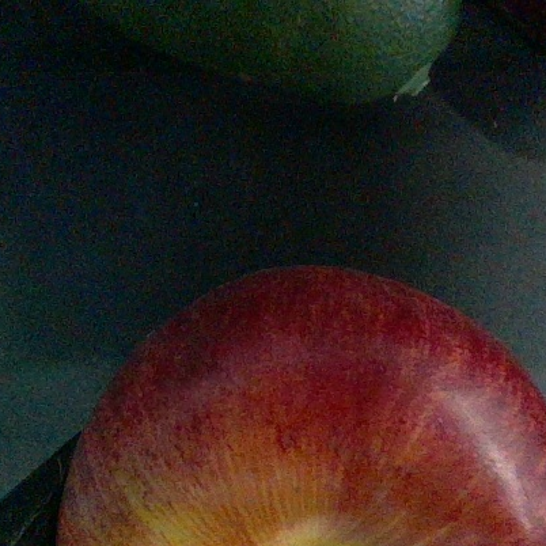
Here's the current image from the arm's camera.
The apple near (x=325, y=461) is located 0.041 m from the end effector's fingertips.
